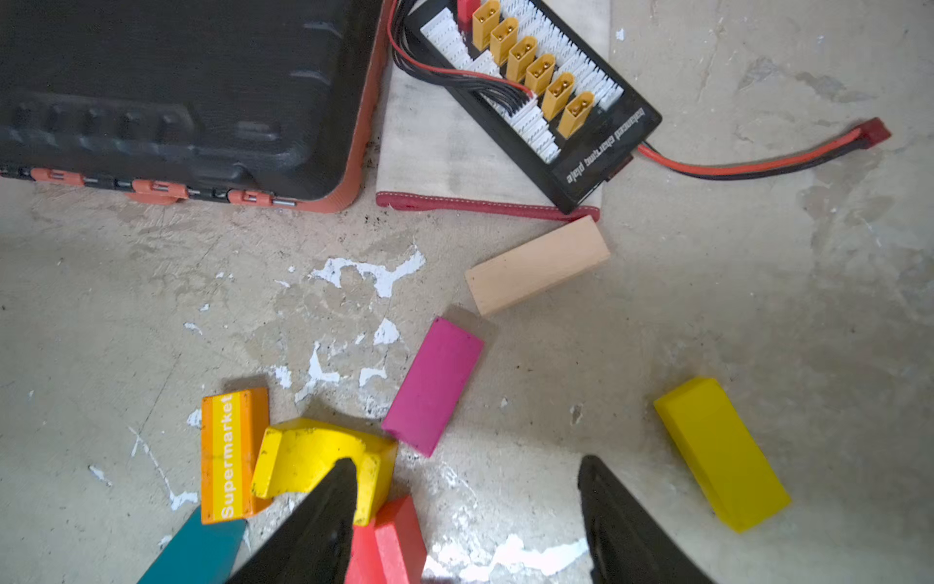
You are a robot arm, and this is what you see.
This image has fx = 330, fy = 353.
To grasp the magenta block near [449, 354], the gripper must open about 3 cm.
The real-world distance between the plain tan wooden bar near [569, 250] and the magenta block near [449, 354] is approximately 8 cm.
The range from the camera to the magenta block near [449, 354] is 17 cm.
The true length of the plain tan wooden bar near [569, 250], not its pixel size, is 7 cm.
